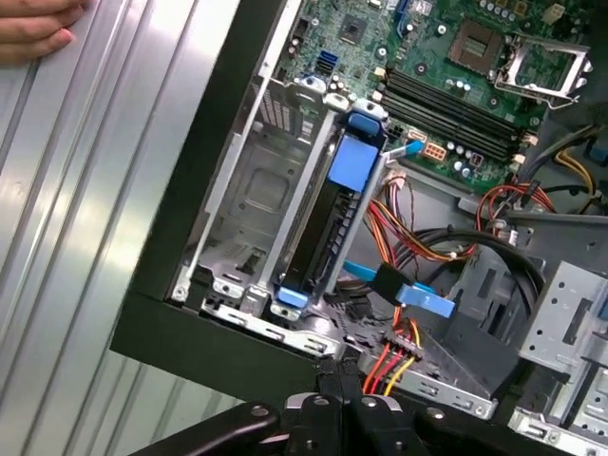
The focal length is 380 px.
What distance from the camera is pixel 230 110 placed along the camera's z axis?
0.622 feet

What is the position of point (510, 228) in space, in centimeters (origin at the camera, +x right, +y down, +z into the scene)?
(17.8, -0.4, 32.2)

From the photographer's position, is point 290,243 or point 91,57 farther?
point 91,57

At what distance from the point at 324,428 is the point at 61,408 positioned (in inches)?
15.63

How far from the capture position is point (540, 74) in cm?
34.6

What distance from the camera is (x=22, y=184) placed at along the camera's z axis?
1.172 feet

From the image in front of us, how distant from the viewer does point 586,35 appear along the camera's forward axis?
341 mm

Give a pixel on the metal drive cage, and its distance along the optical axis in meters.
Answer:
(249, 190), 0.363 meters

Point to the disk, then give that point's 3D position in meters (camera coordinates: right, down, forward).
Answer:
(323, 223), at (0.011, -0.005, 0.216)

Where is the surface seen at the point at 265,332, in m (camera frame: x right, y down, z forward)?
(-0.021, 0.055, 0.205)

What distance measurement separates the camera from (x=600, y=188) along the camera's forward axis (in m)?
0.367

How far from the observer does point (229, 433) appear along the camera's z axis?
0.316 ft

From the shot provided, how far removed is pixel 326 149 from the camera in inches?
8.58

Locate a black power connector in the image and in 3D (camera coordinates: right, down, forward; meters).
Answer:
(394, 334), at (0.051, 0.057, 0.209)

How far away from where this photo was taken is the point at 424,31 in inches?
13.43

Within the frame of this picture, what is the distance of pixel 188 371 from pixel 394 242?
0.199 meters

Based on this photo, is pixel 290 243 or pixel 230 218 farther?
pixel 230 218

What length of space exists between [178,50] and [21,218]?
22.2 cm

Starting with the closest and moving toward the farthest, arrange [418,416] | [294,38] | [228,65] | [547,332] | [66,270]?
[418,416] → [228,65] → [547,332] → [294,38] → [66,270]
